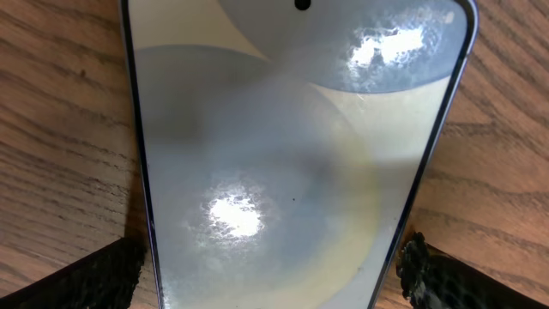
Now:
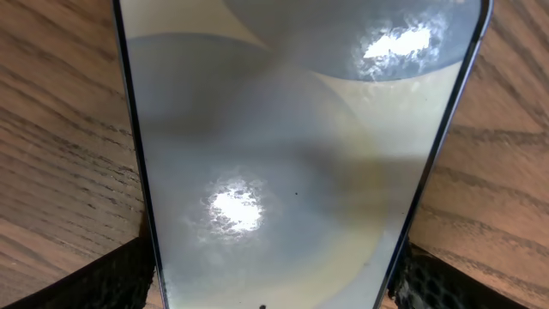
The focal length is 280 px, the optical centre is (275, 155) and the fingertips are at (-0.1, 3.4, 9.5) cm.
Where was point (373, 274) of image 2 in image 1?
[366, 277]
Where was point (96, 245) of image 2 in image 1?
[70, 256]
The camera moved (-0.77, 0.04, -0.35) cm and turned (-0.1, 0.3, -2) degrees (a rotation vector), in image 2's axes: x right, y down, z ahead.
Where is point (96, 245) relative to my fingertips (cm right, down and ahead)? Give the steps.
Match in image 1: (70, 256)
Lens distortion: small
Corrected for the turn = (70, 256) rotated by (0.1, -0.3, 2) degrees = (64, 249)
Shift in x = 64 − 96 = -32 px
Pixels from centre = 64 − 275 = -211 px
Depth = (focal length × move right − pixels from centre × move ahead) / shift = (280 × (-0.77) − (-211) × (-0.35)) / (-32) = (-215.6 − 73.85) / (-32) = -289.45 / (-32) = 9.0 cm
Right of the camera = (x − centre x) × depth / focal length = (96 − 275) × 9.0 / 280 = -5.8 cm
Down from the camera = (y − centre y) × depth / focal length = (245 − 155) × 9.0 / 280 = 2.9 cm
Offset = (right, down, depth) − fingertips = (-5.8, 2.9, 9.0) − (-0.1, 3.4, 9.5) = (-5.7, -0.5, -0.5) cm
Would closing now pinch that exact spot? no
